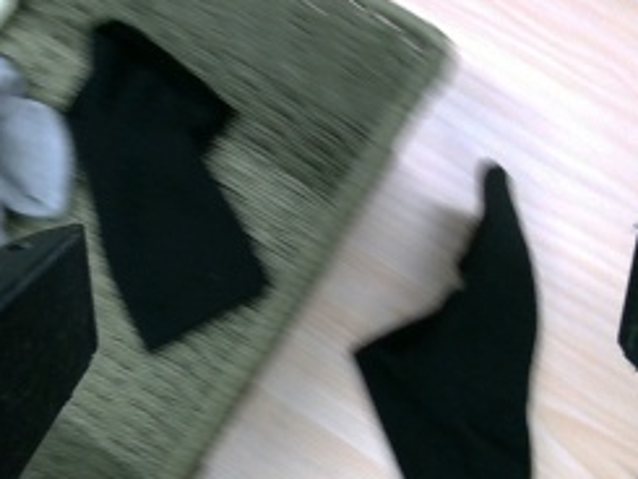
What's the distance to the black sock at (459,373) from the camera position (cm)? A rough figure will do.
29 cm
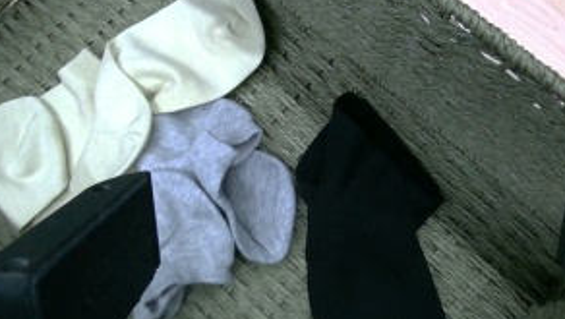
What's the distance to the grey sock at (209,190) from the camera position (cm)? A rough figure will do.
22 cm
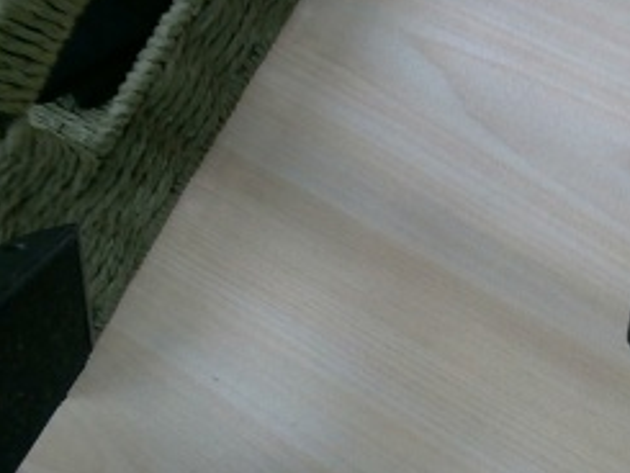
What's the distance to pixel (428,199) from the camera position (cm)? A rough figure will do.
20 cm
